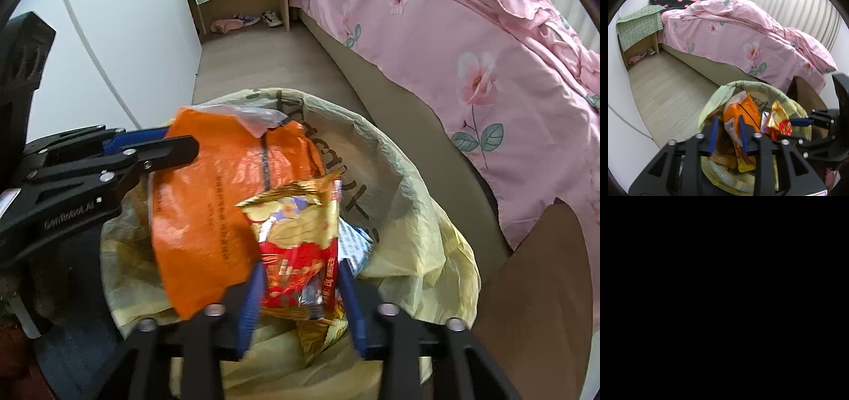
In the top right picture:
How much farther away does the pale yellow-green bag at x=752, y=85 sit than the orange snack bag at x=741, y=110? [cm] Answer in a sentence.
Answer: Behind the orange snack bag at x=741, y=110, at a greater camera distance, sits the pale yellow-green bag at x=752, y=85, by 5 centimetres.
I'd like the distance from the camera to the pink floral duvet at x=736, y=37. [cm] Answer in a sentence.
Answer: The distance between the lens and the pink floral duvet at x=736, y=37 is 45 centimetres.
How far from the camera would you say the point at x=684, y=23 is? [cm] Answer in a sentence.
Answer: Looking through the camera, the point at x=684, y=23 is about 54 centimetres away.
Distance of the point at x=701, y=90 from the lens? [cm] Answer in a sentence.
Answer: The estimated depth of the point at x=701, y=90 from the camera is 77 centimetres.
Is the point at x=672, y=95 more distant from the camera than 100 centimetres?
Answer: No
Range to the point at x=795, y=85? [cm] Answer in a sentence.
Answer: Looking through the camera, the point at x=795, y=85 is about 30 centimetres away.
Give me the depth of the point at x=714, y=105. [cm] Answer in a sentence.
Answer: The picture puts the point at x=714, y=105 at a depth of 13 centimetres.
